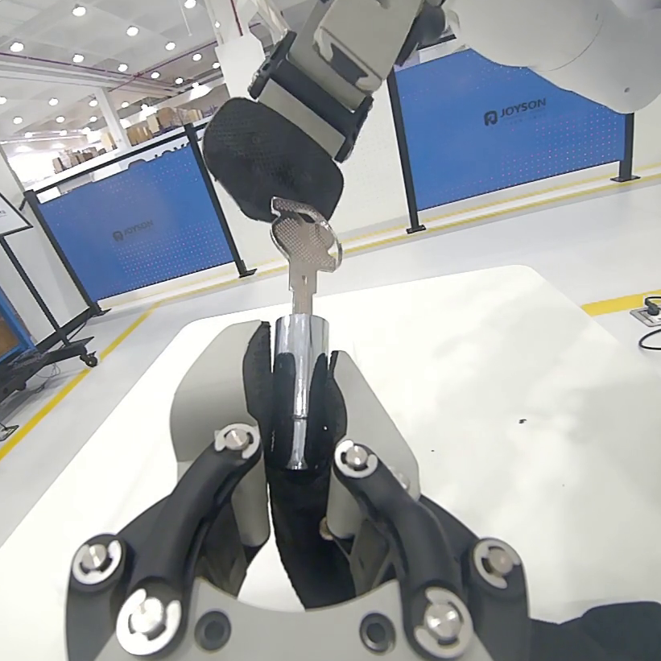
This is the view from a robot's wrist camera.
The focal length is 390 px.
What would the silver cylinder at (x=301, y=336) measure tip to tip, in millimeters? ~50 millimeters
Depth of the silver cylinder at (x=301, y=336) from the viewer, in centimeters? ~12.5 centimeters
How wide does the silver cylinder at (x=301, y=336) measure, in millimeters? ~15 millimeters
